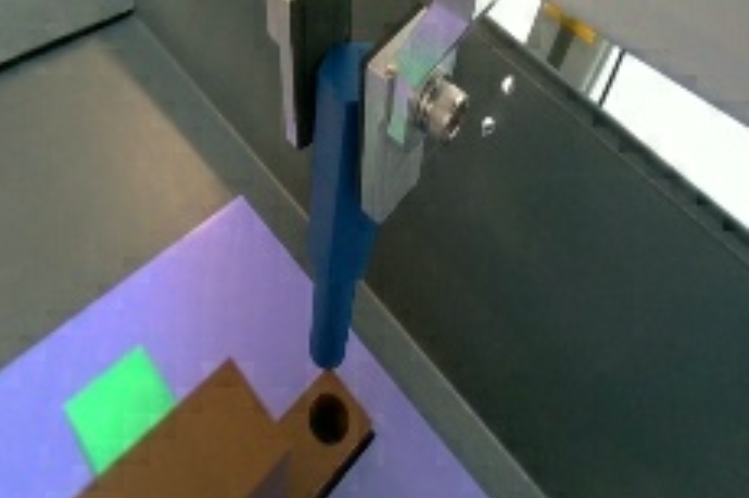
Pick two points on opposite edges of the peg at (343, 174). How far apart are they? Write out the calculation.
True span ≈ 10.0 cm
Edge pixels: (343, 43), (343, 359)
Span in the image = 359 − 43 = 316 px
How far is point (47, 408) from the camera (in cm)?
22.5
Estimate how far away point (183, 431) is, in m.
0.149
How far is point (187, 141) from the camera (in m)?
0.393
